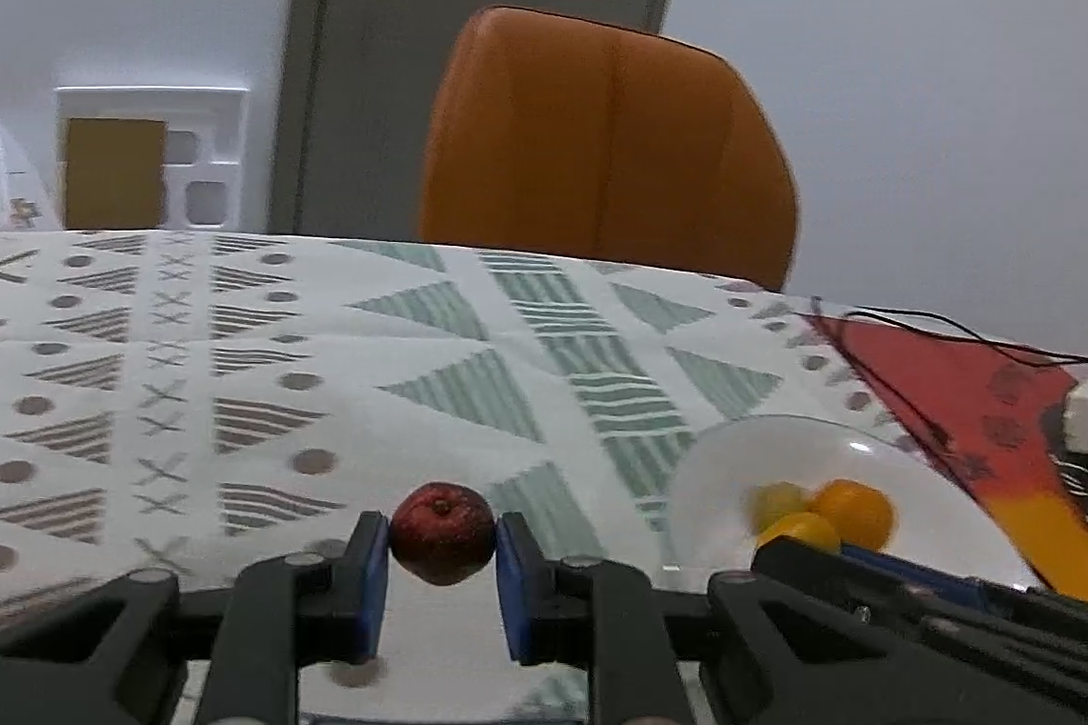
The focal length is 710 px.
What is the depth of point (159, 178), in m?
1.518
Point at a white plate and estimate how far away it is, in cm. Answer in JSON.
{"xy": [942, 532], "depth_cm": 28.0}
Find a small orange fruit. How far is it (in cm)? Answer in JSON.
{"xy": [858, 510], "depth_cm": 26.7}
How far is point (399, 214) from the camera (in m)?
1.743
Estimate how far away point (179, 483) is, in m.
0.262
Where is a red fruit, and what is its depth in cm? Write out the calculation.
Position in the image: (440, 527)
Endpoints: (407, 569), (480, 496)
Size in the image = sqrt((480 - 407)^2 + (569 - 496)^2) = 103 px
Physical size ≈ 2.1 cm
Distance from the camera = focal length * physical size / size in the image = 710 * 2.1 / 103 = 14.5 cm
